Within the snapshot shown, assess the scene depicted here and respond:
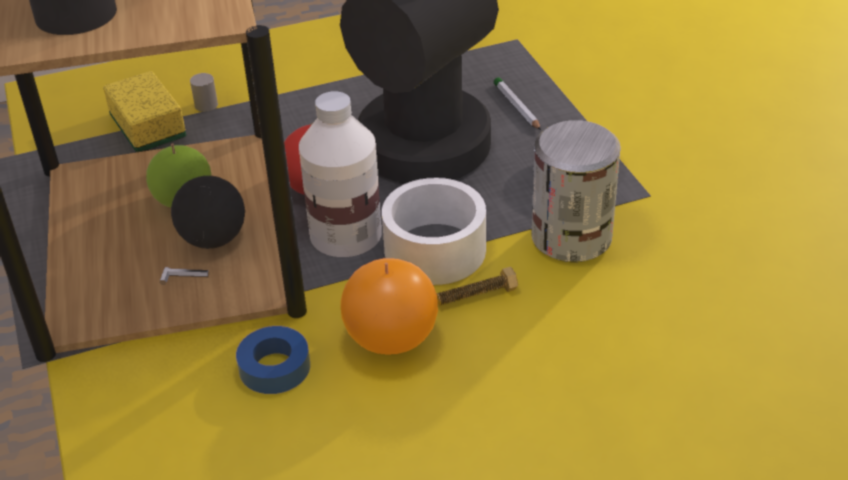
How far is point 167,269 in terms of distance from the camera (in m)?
1.067

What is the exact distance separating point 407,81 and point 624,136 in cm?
25.8

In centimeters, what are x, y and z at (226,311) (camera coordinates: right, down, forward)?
(-17.1, 6.2, 103.1)

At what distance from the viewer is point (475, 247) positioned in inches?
41.51

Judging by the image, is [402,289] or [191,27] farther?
[402,289]

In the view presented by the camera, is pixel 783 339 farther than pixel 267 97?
Yes

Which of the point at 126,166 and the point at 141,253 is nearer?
the point at 141,253

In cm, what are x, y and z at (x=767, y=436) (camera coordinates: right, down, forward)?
(26.5, 15.2, 91.9)

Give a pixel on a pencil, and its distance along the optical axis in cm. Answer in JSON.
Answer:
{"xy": [516, 102], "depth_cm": 125.8}

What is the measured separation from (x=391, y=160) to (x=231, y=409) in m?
0.316

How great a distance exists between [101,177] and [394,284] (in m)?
0.387

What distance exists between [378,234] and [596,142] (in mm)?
220

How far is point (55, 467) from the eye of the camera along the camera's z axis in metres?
1.748

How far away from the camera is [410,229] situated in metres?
1.118

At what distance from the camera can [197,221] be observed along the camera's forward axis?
1.051 metres

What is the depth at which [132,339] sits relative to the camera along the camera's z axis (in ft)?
3.344

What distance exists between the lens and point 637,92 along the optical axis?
1.282 m

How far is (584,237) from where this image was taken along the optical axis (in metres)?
1.052
